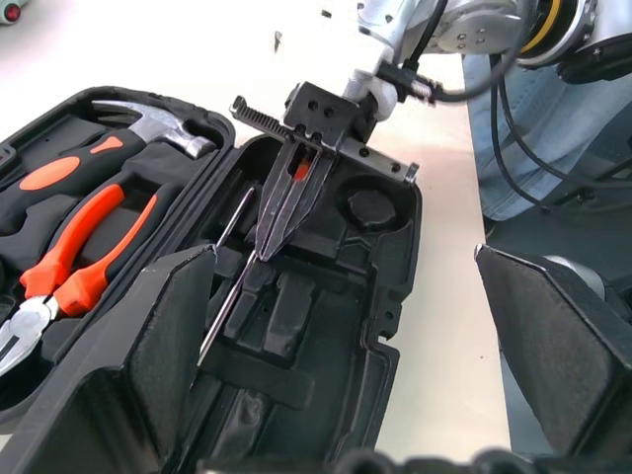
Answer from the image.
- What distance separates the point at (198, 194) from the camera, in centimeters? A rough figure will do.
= 26
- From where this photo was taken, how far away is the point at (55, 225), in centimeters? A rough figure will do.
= 23
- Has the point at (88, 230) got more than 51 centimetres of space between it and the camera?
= no
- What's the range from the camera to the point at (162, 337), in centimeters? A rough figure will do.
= 7
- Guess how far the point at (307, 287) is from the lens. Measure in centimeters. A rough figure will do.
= 23
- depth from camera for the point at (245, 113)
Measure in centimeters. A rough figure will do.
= 23
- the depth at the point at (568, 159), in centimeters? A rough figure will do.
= 102
